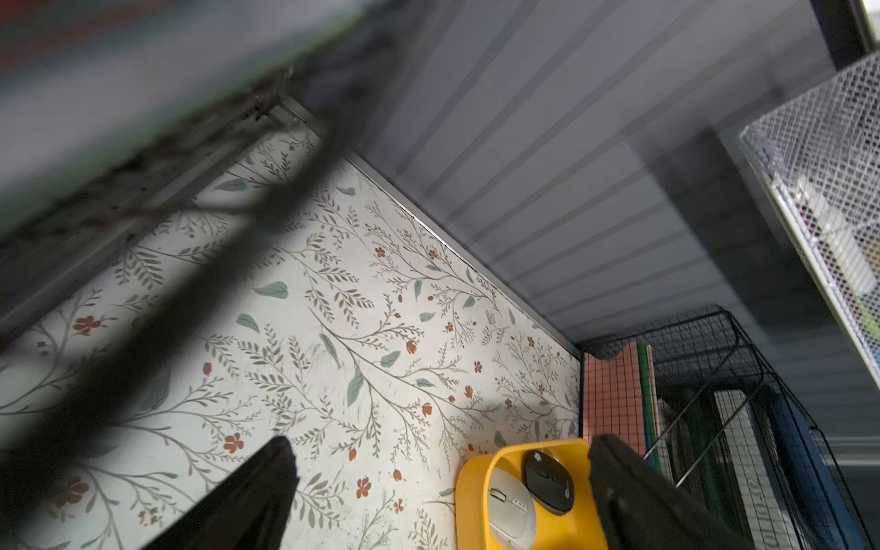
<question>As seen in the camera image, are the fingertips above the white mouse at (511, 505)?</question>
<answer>yes</answer>
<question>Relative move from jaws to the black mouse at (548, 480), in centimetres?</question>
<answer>right 15.1 cm, then down 33.9 cm, then forward 19.6 cm</answer>
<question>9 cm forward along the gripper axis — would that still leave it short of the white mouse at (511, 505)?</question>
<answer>yes</answer>
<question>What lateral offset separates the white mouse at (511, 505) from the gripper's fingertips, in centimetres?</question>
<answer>right 8.4 cm</answer>
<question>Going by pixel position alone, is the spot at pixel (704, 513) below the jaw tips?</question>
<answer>yes</answer>
